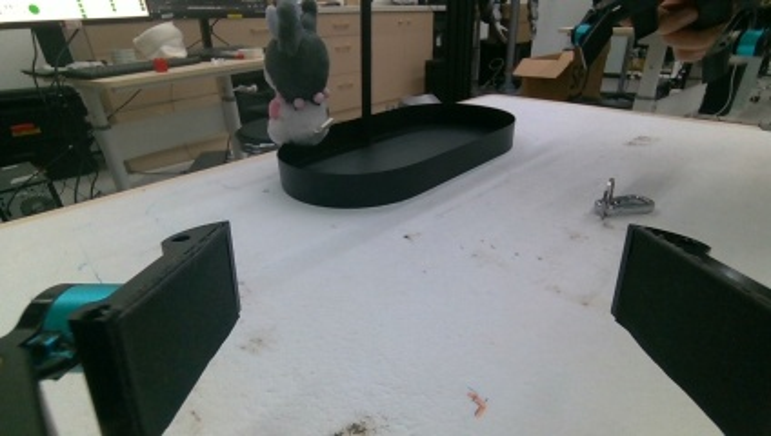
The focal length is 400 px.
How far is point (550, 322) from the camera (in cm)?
20.0
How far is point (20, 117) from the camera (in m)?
1.97
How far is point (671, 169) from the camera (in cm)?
38.1
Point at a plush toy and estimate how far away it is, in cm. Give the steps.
Location: (295, 53)
Endpoints: (266, 73), (327, 71)
Span in the image = sqrt((327 - 266)^2 + (73 - 71)^2) = 61 px
Physical span: about 5.4 cm
Depth = focal length * physical span / span in the image = 400 * 5.4 / 61 = 35.4 cm
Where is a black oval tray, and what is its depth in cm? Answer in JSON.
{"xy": [386, 155], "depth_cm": 44.2}
